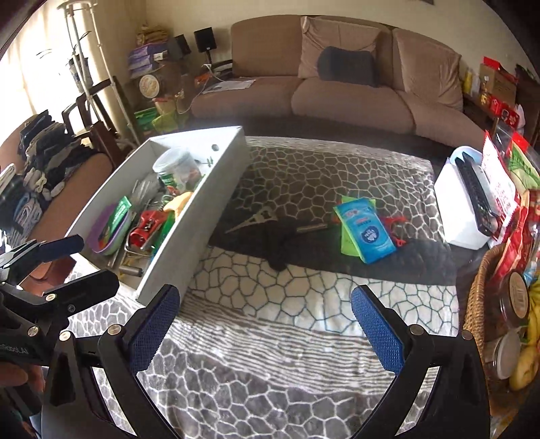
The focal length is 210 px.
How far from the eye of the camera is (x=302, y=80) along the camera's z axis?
3.559 ft

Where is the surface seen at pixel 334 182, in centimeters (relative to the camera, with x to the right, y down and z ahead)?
(15.2, -9.3, 43.7)

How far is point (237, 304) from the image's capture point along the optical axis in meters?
0.295

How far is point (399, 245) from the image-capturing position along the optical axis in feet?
1.026

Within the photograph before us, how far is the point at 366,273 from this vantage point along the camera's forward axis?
29.9 centimetres

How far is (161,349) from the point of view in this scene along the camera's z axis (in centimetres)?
25.1

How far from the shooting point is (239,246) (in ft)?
1.183

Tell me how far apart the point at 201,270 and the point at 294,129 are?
896 millimetres

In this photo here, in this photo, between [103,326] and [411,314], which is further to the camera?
[103,326]

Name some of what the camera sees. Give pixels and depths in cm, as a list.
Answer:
- blue packet (366,230): 33.2 cm
- patterned cloth (270,337): 25.8 cm
- green packet (347,236): 33.8 cm

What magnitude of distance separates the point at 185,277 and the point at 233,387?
18.3 cm

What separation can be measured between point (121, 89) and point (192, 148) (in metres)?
1.086

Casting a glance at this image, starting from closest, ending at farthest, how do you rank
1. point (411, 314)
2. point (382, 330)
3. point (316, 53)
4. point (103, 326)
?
point (382, 330) → point (411, 314) → point (103, 326) → point (316, 53)

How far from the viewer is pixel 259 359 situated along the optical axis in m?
0.239

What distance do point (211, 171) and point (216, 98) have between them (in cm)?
92.9

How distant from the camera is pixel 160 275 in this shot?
0.243 meters

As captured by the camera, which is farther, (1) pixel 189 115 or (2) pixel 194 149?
(1) pixel 189 115

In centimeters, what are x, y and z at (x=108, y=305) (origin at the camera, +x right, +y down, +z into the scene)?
(-31.2, 16.1, 30.0)
